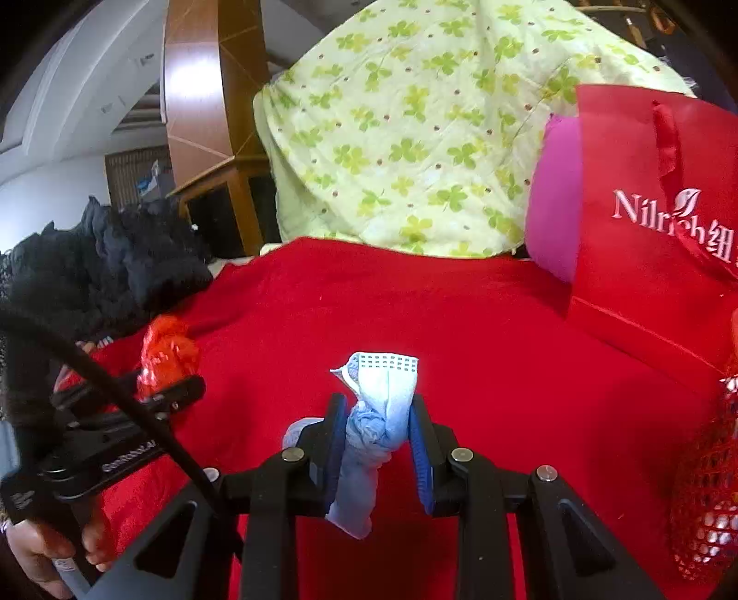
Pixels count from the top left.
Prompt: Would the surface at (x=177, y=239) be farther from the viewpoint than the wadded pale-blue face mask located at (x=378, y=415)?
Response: yes

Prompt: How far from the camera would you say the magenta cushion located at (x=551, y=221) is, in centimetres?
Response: 43.2

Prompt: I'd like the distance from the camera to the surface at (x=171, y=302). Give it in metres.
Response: 0.582

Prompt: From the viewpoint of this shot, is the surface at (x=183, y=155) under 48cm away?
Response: no

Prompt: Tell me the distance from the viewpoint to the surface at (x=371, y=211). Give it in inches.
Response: 32.3

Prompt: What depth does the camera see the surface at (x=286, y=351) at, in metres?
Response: 0.419

